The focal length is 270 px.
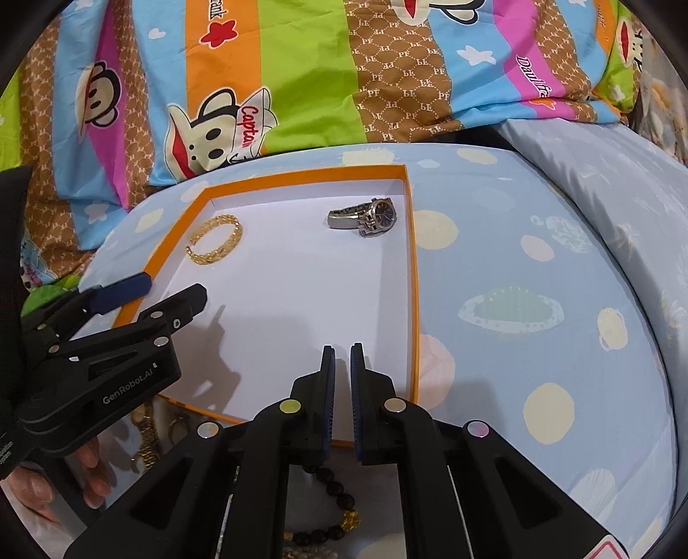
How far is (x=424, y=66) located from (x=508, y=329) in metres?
0.394

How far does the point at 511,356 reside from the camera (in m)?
0.125

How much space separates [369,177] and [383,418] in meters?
0.200

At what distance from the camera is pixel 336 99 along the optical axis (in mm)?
324

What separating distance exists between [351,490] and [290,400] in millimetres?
65

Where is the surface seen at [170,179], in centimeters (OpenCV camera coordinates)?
(-32.4, -20.2, 38.2)

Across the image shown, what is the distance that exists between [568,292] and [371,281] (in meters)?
0.145

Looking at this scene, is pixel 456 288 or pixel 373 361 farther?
pixel 456 288

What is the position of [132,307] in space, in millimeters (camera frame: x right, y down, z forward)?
(-168, 14, 160)

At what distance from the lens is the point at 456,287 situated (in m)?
0.159

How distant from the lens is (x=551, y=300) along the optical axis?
5.48 inches

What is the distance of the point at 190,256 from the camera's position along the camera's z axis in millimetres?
215

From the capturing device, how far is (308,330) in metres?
0.156

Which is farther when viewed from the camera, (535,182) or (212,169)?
(212,169)

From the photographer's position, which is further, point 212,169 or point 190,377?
point 212,169

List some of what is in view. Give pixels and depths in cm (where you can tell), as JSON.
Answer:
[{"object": "gold bangle", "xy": [214, 240]}, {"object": "silver watch", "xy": [365, 217], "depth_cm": 19.1}, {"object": "pale blue pillow", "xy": [609, 180]}, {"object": "dark bead bracelet", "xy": [343, 504]}]

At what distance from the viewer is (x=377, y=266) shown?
17.9 centimetres

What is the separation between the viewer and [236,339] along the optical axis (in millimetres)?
159
